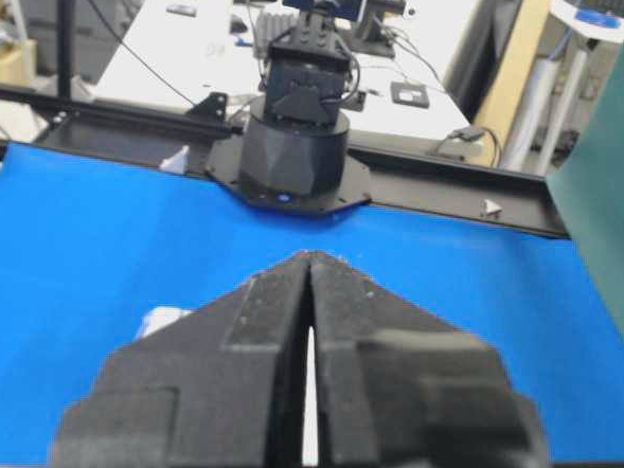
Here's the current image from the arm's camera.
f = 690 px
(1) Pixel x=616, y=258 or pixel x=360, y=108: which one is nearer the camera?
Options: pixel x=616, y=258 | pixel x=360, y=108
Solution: pixel x=616, y=258
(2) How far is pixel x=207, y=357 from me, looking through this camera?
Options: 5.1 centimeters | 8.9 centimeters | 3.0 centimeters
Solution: 8.9 centimeters
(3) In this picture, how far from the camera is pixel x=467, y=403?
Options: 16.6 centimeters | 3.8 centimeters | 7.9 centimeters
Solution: 7.9 centimeters
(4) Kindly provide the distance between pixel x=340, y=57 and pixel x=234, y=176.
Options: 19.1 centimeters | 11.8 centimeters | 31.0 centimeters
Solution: 19.1 centimeters
